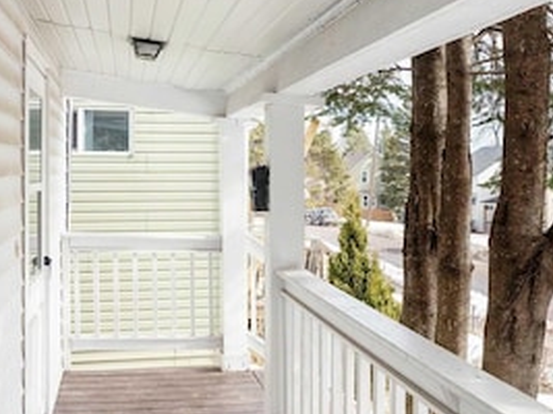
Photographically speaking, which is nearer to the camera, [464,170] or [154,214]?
[464,170]

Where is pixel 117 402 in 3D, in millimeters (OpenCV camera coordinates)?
(-1084, 1331, 4819)

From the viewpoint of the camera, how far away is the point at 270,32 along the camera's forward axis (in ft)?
9.66

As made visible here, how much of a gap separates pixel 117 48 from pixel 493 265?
2.37m

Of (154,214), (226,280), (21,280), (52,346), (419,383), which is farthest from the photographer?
(154,214)

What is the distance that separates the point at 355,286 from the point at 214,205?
5.49 ft

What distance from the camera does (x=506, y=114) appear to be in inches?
118

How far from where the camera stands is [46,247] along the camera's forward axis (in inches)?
177

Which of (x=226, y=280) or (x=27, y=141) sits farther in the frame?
(x=226, y=280)

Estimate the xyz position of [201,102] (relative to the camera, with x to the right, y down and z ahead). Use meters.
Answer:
(-0.58, -0.83, 5.22)

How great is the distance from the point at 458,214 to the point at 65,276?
11.2ft

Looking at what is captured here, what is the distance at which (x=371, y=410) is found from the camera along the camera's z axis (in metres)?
2.57

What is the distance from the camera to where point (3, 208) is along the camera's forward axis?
9.04 ft

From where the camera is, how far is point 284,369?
3.78 meters

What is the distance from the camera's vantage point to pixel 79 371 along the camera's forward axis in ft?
18.3

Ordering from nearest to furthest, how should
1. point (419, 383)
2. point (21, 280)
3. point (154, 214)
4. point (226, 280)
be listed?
point (419, 383), point (21, 280), point (226, 280), point (154, 214)

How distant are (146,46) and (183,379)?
2888mm

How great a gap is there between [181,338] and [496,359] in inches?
130

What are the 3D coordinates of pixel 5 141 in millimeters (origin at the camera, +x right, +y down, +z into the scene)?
(-1098, -273, 2783)

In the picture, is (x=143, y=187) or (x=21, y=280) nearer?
(x=21, y=280)

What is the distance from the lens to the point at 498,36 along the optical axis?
470 cm

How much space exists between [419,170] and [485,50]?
4.77ft

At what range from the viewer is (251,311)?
240 inches
